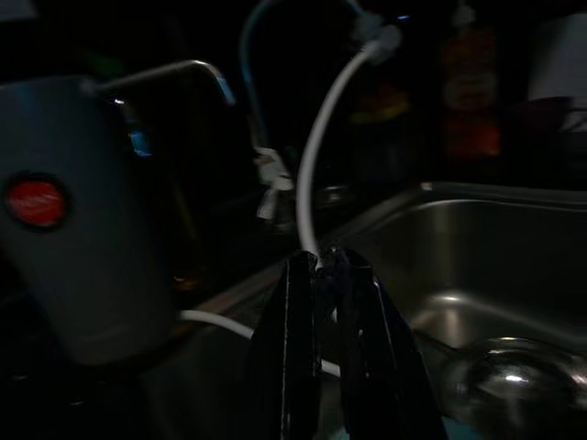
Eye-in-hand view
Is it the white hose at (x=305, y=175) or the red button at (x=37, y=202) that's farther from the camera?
white hose
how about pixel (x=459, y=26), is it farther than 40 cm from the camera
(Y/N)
Y
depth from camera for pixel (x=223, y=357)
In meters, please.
0.437
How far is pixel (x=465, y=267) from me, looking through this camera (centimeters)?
57.7
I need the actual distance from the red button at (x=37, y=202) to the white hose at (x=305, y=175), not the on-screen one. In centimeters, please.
24.7
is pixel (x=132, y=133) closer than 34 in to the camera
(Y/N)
Y
